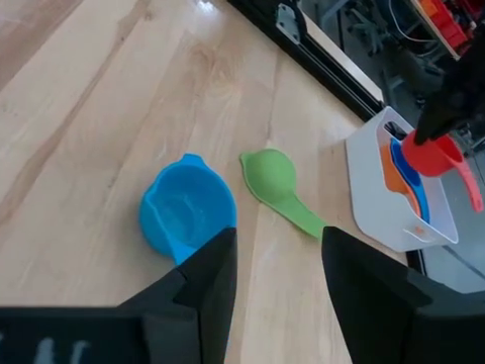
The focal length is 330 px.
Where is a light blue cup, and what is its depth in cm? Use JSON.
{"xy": [188, 206], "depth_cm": 27.3}
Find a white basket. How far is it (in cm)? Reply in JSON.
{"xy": [388, 220], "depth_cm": 41.6}
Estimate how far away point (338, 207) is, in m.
0.432
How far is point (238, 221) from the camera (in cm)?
31.0
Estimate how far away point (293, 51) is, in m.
0.513
